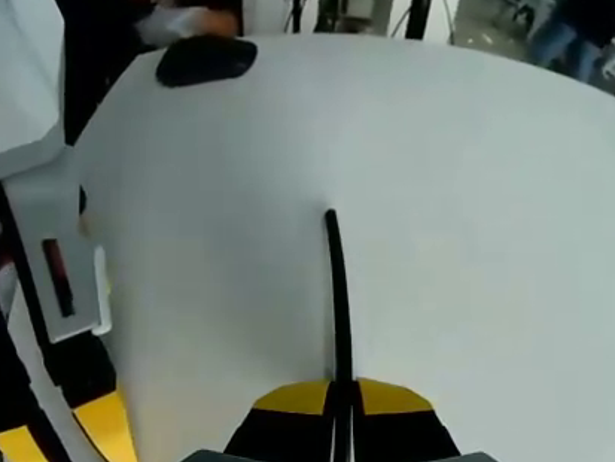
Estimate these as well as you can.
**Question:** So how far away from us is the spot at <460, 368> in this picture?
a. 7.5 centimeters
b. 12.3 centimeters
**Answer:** b. 12.3 centimeters

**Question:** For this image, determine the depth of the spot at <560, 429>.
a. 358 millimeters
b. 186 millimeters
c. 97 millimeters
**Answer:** c. 97 millimeters

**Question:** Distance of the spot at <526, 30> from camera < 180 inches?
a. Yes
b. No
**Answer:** a. Yes

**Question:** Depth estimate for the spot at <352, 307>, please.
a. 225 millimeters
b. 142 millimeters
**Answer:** b. 142 millimeters

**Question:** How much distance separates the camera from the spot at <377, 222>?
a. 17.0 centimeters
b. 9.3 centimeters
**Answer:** a. 17.0 centimeters

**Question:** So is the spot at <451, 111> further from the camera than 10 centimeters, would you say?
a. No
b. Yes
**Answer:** b. Yes

